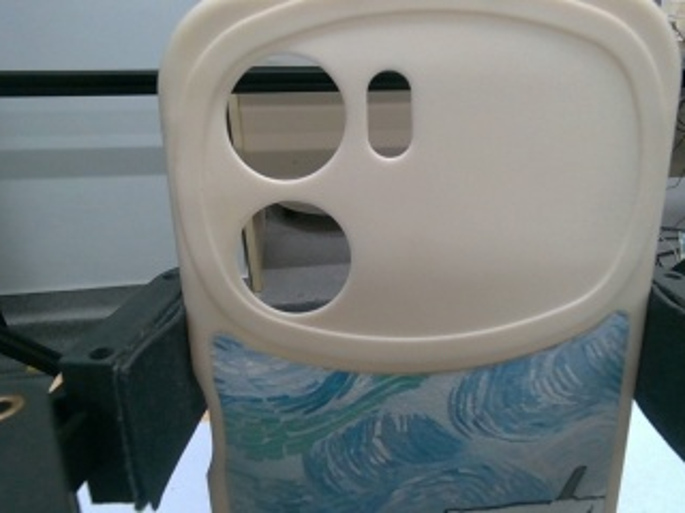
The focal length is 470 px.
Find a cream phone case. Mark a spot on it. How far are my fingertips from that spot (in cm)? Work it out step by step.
Where the fingertips would meet: pixel (406, 286), depth ≈ 11.4 cm
Cream phone case: pixel (469, 214), depth ≈ 7.2 cm
Ahead = object depth - fingertip depth = 7.2 - 11.4 = -4.2 cm
Right of the fingertips ≈ 0.6 cm
Down from the fingertips ≈ -1.4 cm
Total distance = sqrt(ahead^2 + right^2 + down^2) = sqrt((-4.2)^2 + 0.6^2 + (-1.4)^2) = 4.5 cm
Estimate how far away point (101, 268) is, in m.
1.300
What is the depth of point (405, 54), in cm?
6.6
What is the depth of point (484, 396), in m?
0.078
